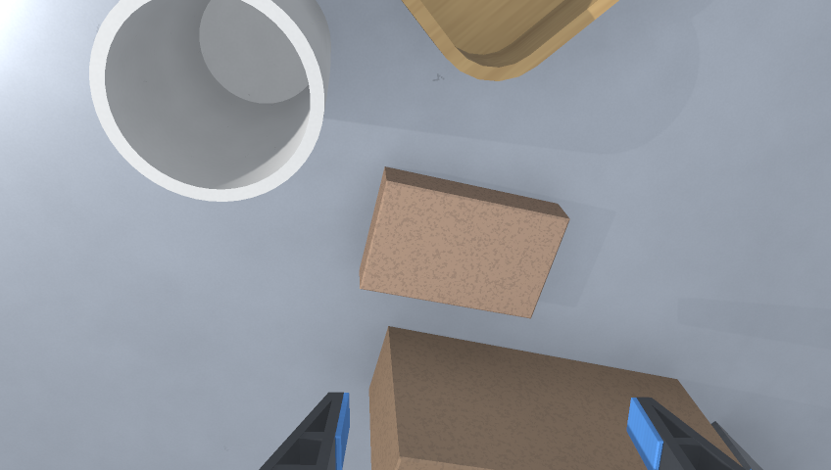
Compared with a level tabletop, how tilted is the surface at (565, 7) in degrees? 90 deg
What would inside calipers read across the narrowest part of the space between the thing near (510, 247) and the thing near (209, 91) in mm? 39 mm
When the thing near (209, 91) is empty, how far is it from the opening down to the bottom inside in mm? 84 mm
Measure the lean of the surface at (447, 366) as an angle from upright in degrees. 0 deg
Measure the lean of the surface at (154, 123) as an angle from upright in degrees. 0 deg
